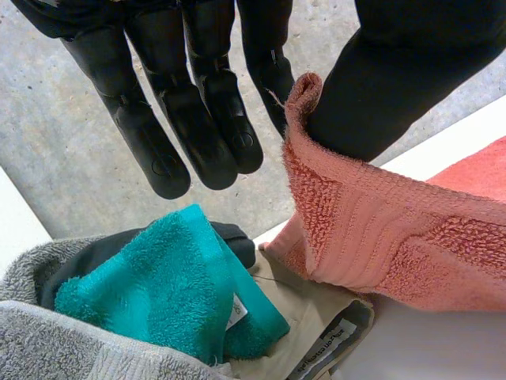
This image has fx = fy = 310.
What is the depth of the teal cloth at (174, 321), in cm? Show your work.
True span ≈ 10.1 cm
Endpoints: (121, 250), (207, 364)
Span in pixels = √((207 − 121)² + (364 − 250)²) = 143 px
Depth = focal length × true span / span in pixels = 310 × 10.1 / 143 = 21.9 cm
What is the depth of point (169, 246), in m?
0.229
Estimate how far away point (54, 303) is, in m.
0.212
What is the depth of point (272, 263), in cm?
36.7
